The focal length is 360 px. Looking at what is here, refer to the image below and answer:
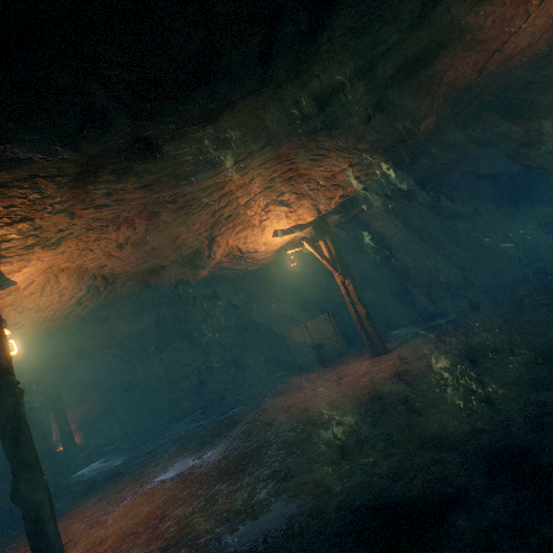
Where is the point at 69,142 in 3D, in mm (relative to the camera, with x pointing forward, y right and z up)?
(3561, -2110, 1374)

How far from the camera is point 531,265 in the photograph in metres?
15.8

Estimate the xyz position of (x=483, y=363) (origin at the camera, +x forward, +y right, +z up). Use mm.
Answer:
(6816, 3844, -1590)

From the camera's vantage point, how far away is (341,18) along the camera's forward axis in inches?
149

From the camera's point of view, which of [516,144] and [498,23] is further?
[516,144]

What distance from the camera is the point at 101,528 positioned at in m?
6.75

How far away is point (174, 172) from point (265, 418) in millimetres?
6369

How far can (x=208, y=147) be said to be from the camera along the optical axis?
16.5 feet

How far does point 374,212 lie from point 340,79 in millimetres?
9700

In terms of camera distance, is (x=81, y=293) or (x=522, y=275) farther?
(x=522, y=275)

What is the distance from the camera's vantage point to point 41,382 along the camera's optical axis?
1562 cm

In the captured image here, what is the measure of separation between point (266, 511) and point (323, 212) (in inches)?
321

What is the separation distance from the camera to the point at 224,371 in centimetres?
1761

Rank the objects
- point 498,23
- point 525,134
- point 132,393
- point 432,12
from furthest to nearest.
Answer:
point 132,393, point 525,134, point 498,23, point 432,12

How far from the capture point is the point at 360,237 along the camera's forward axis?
1600 centimetres

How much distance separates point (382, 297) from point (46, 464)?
49.7 ft

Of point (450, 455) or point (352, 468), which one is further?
point (352, 468)

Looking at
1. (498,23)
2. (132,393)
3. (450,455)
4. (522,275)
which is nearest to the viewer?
(450,455)

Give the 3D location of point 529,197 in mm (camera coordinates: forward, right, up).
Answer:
(17549, 12467, 3960)

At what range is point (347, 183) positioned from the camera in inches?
372

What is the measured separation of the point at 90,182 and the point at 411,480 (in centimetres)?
542

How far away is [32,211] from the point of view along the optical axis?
4.91 meters

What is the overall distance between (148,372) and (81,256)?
13.4 m
